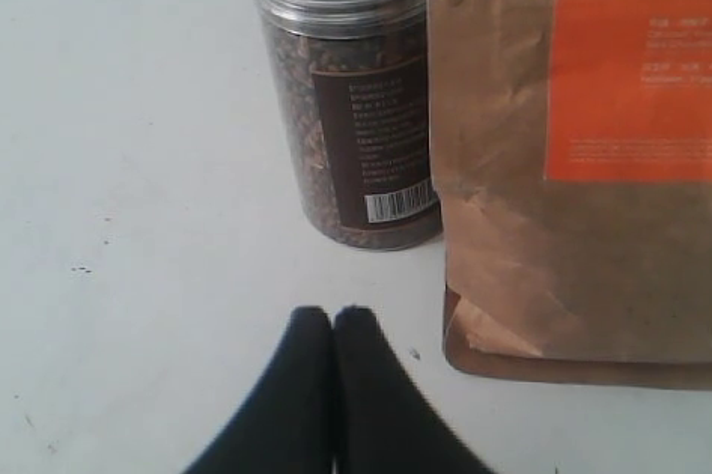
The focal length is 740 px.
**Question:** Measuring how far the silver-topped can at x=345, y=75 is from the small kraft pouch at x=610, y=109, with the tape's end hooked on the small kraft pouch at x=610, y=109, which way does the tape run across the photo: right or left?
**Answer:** left

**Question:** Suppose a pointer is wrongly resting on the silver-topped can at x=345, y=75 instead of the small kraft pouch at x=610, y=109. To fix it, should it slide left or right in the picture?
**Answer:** right

